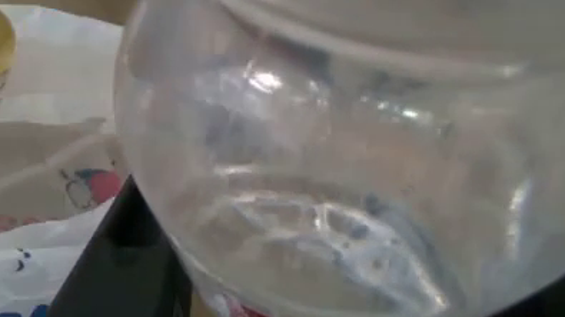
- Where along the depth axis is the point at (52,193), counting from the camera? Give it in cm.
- Seen from the camera, the point at (52,193) lies at a depth of 33.1 cm.
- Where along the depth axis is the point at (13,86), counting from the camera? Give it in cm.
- Seen from the camera, the point at (13,86) lies at a depth of 29.7 cm.
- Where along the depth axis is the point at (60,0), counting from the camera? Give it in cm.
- Seen from the camera, the point at (60,0) lies at a depth of 54.0 cm.
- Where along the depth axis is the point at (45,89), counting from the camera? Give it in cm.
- Seen from the camera, the point at (45,89) lies at a depth of 31.2 cm.
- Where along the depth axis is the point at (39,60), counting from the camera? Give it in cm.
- Seen from the camera, the point at (39,60) lies at a depth of 28.6 cm.
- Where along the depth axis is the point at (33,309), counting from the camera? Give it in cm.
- Seen from the camera, the point at (33,309) lies at a depth of 23.3 cm.
